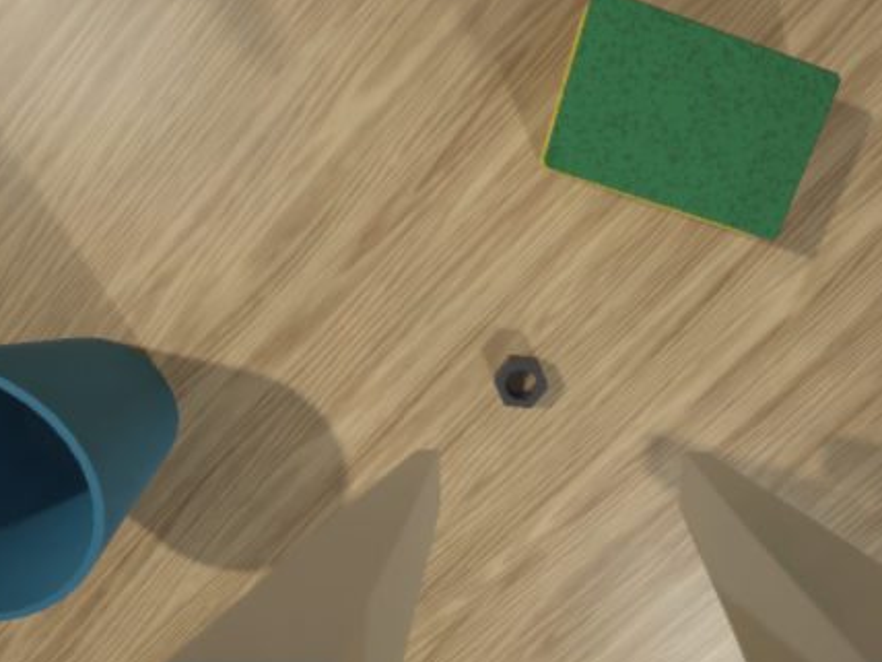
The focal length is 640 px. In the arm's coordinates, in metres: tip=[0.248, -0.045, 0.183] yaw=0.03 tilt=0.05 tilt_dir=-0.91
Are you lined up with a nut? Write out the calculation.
Nut: pixel (520, 396)
Where the gripper would land: (542, 378)
Gap right in the image ≈ -0.008 m
Gap up in the image ≈ -0.009 m
Image right, in the arm's axes = (cos(yaw), sin(yaw)) = (cos(0.03), sin(0.03)) = (1.000, 0.030)
Image up, in the arm's axes = (-sin(yaw), cos(yaw)) = (-0.030, 1.000)
Move = gap right × image right + gap up × image up = -0.008 × (1.000, 0.030) + (-0.009) × (-0.030, 1.000) = (-0.008, -0.009) m
Goal = tip + move = (0.248, -0.045) + (-0.008, -0.009) = (0.240, -0.054) m
Length of the move = √((-0.008)² + (-0.009)²) = 0.012 m
Lined up (within 0.02 m)? 0.012 < 0.02, so yes
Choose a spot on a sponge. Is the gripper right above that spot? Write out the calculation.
Sponge: pixel (685, 116)
Where the gripper would land: (542, 378)
Gap right in the image ≈ 0.044 m
Gap up in the image ≈ 0.097 m
Image right, in the arm's axes = (cos(yaw), sin(yaw)) = (cos(0.03), sin(0.03)) = (1.000, 0.030)
Image up, in the arm's axes = (-sin(yaw), cos(yaw)) = (-0.030, 1.000)
Move = gap right × image right + gap up × image up = 0.044 × (1.000, 0.030) + 0.097 × (-0.030, 1.000) = (0.041, 0.098) m
Goal = tip + move = (0.248, -0.045) + (0.041, 0.098) = (0.289, 0.053) m
Length of the move = √(0.041² + 0.098²) = 0.106 m
Lined up (within 0.02 m)? 0.106 ≥ 0.02, so no
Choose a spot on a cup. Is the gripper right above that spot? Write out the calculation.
Cup: pixel (5, 475)
Where the gripper would land: (542, 378)
Gap right in the image ≈ -0.207 m
Gap up in the image ≈ -0.034 m
Image right, in the arm's axes = (cos(yaw), sin(yaw)) = (cos(0.03), sin(0.03)) = (1.000, 0.030)
Image up, in the arm's axes = (-sin(yaw), cos(yaw)) = (-0.030, 1.000)
Move = gap right × image right + gap up × image up = -0.207 × (1.000, 0.030) + (-0.034) × (-0.030, 1.000) = (-0.206, -0.040) m
Goal = tip + move = (0.248, -0.045) + (-0.206, -0.040) = (0.042, -0.085) m
Length of the move = √((-0.206)² + (-0.040)²) = 0.210 m
Lined up (within 0.02 m)? 0.210 ≥ 0.02, so no
